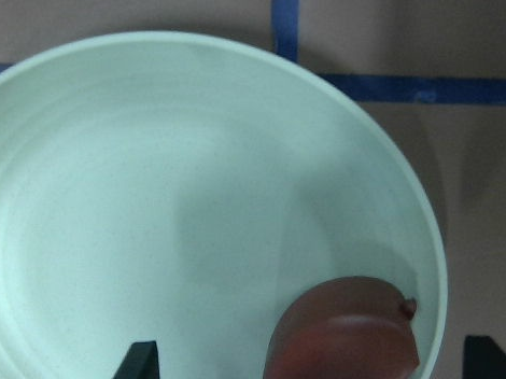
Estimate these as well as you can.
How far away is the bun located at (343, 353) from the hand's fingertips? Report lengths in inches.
0.7 in away.
